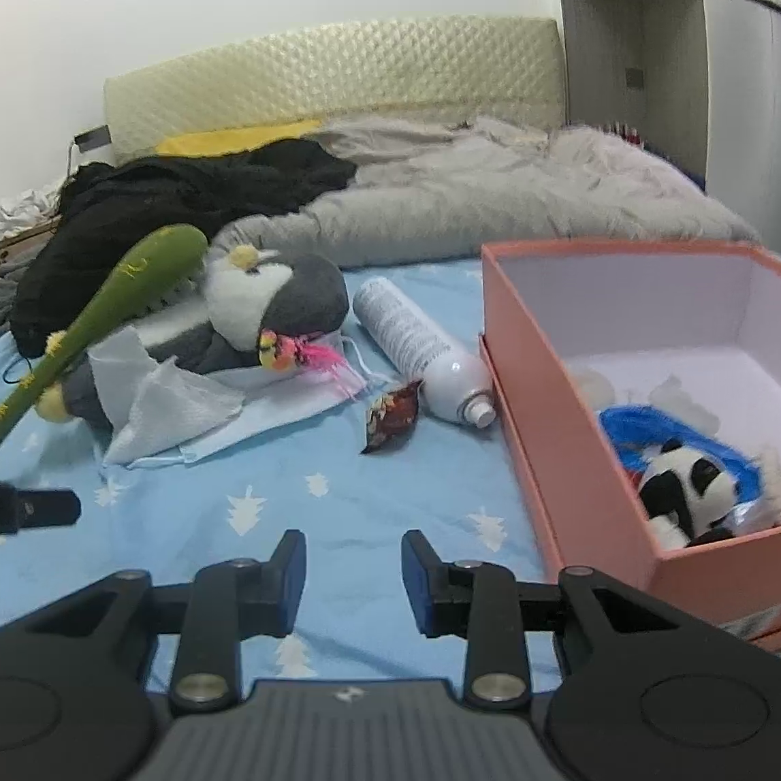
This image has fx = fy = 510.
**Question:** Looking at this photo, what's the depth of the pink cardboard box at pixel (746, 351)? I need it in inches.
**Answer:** approx. 16.5in

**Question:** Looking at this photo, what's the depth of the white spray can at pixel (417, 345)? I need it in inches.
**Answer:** approx. 16.6in

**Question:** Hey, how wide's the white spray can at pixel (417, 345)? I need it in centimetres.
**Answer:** approx. 5.3cm

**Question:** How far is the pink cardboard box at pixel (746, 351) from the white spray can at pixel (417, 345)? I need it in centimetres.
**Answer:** approx. 36.9cm

